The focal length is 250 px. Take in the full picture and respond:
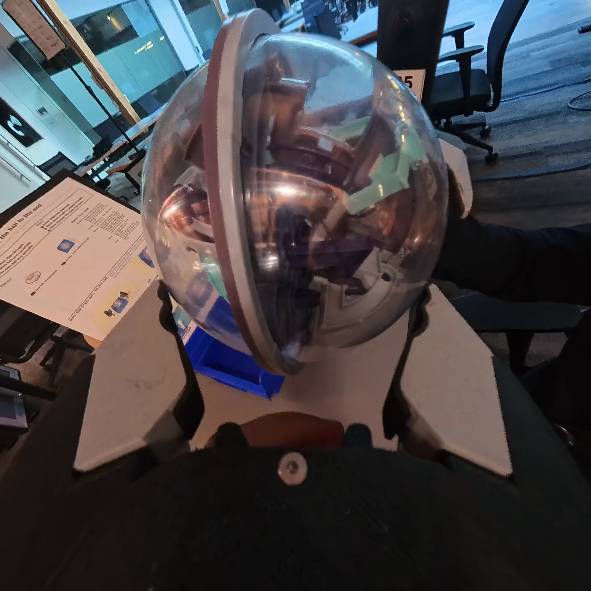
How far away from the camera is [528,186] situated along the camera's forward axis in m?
1.549

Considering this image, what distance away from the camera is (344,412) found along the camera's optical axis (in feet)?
1.438

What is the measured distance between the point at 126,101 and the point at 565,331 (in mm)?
6875

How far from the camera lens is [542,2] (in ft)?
10.545

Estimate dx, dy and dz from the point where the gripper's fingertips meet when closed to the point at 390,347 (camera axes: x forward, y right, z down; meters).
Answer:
(0.327, 0.184, 0.115)

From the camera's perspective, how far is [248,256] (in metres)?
0.076

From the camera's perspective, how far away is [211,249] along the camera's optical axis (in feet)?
0.294

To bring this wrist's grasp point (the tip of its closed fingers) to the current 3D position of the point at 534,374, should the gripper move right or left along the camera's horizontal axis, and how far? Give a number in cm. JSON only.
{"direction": "right", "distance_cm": 38.1}

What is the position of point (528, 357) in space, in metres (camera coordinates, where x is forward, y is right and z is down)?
(1.030, 0.968, 0.259)

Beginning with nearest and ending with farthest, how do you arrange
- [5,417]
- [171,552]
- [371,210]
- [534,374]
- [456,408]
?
[171,552]
[456,408]
[371,210]
[534,374]
[5,417]

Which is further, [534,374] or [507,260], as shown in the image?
[534,374]

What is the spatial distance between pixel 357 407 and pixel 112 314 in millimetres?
509

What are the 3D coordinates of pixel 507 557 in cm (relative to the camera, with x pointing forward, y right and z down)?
(4.0, 3.4, 4.2)

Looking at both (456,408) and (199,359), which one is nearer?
(456,408)

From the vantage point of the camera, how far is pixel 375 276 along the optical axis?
9.7 centimetres

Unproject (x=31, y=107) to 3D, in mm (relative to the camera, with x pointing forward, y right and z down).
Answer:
(4899, -5209, -3707)

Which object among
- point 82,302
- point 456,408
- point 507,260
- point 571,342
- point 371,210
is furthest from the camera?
point 82,302

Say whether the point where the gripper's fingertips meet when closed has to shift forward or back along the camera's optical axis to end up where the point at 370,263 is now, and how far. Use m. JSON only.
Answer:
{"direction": "back", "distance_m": 0.058}

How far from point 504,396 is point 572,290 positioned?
0.391 meters

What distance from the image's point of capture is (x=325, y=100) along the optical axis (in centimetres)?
9.0

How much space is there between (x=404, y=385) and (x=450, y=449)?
18mm

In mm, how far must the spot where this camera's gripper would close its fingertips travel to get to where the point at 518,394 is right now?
112

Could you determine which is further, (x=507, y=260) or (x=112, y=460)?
(x=507, y=260)

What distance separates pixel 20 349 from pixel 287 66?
250.8cm

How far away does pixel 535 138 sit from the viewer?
178.2cm

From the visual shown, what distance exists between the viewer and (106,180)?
360.0cm

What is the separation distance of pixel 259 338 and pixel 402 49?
0.242 metres
